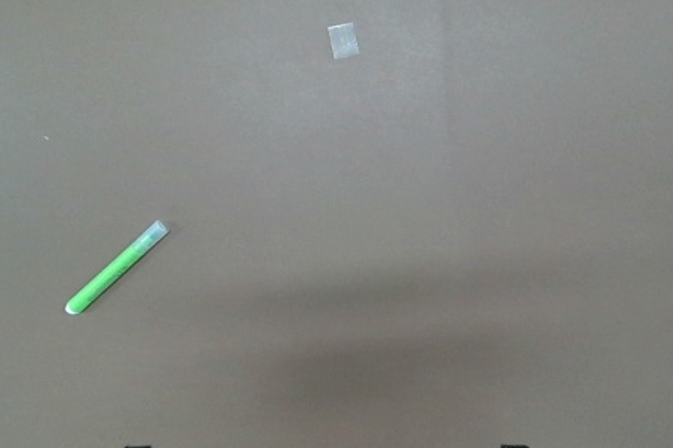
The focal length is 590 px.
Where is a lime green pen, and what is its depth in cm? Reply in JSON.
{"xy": [138, 249], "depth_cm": 57.7}
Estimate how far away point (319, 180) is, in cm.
56.5
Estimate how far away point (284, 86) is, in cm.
55.3
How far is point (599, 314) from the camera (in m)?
0.58
